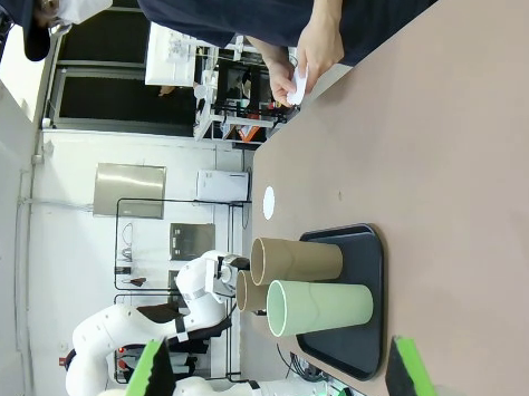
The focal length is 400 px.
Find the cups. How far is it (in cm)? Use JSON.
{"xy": [327, 308], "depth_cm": 59.9}
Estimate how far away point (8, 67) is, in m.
3.617
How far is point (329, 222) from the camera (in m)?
0.800
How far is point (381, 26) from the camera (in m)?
0.702
